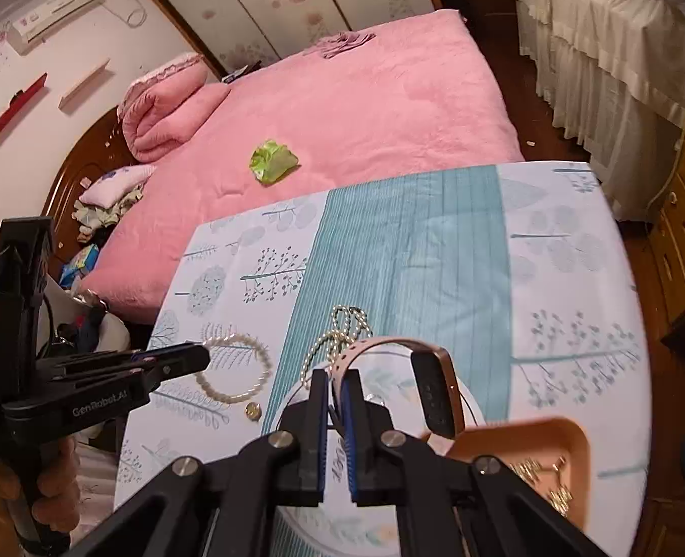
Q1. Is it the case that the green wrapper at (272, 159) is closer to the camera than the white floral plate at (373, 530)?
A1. No

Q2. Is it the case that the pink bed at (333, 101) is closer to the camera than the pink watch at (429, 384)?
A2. No

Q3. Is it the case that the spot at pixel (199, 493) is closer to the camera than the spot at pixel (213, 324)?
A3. Yes

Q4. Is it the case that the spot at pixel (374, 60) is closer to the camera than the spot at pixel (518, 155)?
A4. No

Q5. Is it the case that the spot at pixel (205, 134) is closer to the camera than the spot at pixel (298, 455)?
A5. No

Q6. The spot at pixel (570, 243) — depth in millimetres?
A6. 248

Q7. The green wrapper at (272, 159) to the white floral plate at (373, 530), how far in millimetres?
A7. 744

